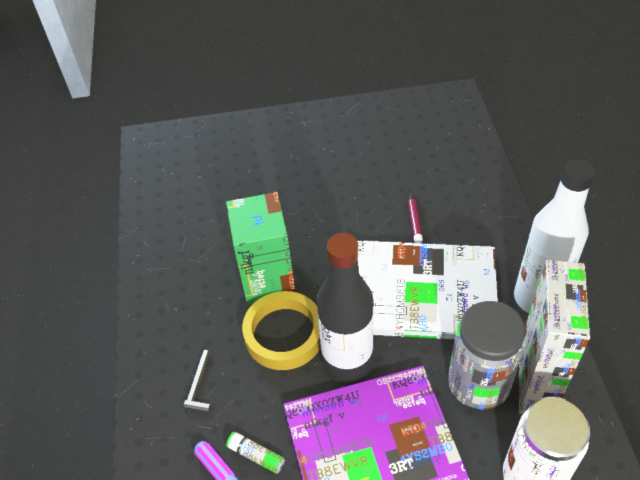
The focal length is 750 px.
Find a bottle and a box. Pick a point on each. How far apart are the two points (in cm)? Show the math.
Bottle: pixel (556, 230), depth ~ 80.6 cm
Box: pixel (261, 245), depth ~ 86.3 cm
Gap in the image plane ~ 32.3 cm
Depth gap = 86.3 - 80.6 = 5.7 cm
Distance = sqrt(gap in the image plane**2 + depth gap**2) = sqrt(32.3**2 + 5.7**2) = 32.8 cm
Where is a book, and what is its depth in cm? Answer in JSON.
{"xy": [425, 285], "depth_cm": 94.2}
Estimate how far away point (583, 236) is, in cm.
81.4
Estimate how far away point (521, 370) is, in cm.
85.7
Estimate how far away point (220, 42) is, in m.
2.306
